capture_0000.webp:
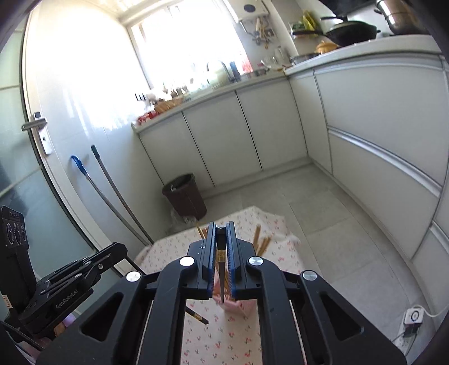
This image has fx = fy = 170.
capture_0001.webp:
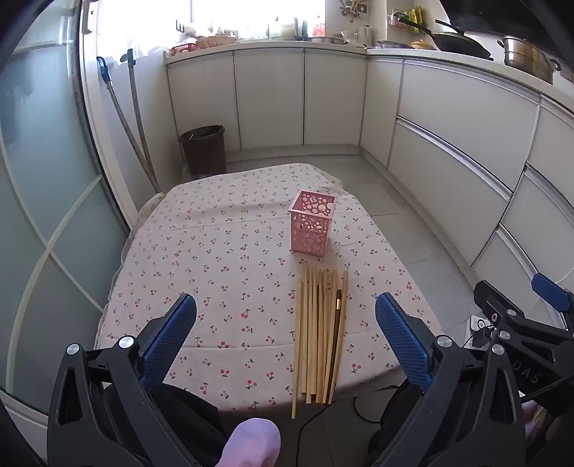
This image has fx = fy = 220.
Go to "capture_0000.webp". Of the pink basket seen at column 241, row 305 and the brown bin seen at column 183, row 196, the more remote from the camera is the brown bin.
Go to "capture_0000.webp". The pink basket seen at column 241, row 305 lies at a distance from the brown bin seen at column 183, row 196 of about 892mm.
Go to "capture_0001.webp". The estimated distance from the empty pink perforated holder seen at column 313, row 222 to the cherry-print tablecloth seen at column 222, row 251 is 201mm.
